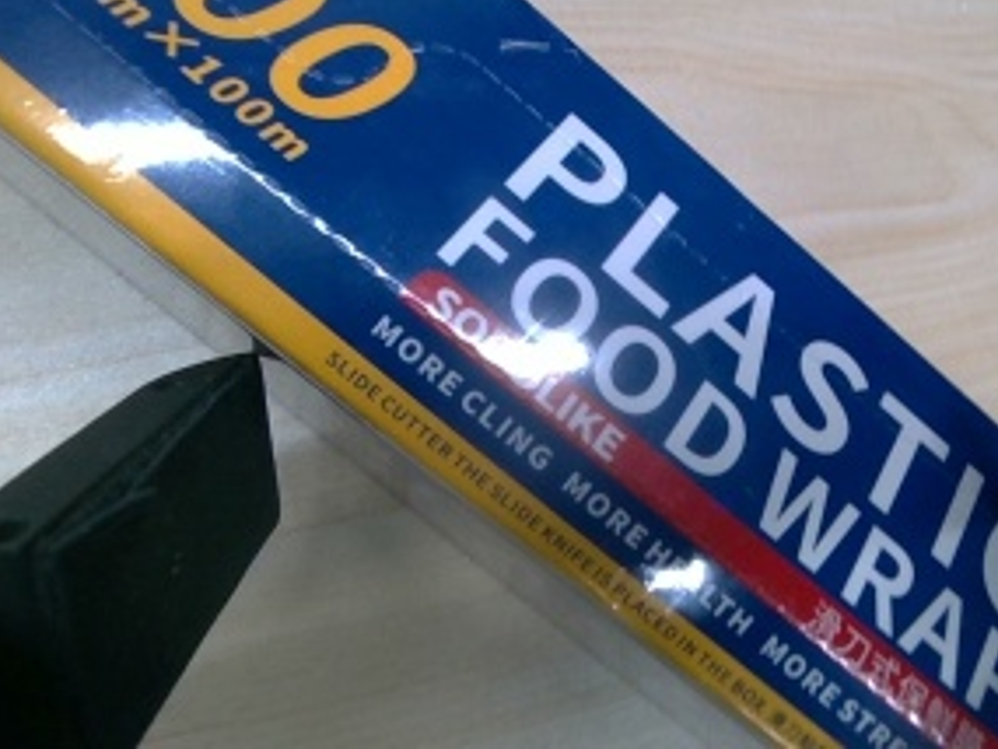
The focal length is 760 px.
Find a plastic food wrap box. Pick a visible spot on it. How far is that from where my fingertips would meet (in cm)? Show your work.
Where the fingertips would meet: pixel (632, 379), depth ≈ 11.4 cm
Plastic food wrap box: pixel (740, 463), depth ≈ 8.4 cm
Ahead = object depth - fingertip depth = 8.4 - 11.4 = -3.0 cm
Right of the fingertips ≈ 1.0 cm
Down from the fingertips ≈ 0.7 cm
Total distance = √(ahead² + right² + down²) = √((-3.0)² + 1.0² + 0.7²) = 3.2 cm
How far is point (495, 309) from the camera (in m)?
0.08
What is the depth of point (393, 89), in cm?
8.4
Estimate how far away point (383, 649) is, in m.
0.12
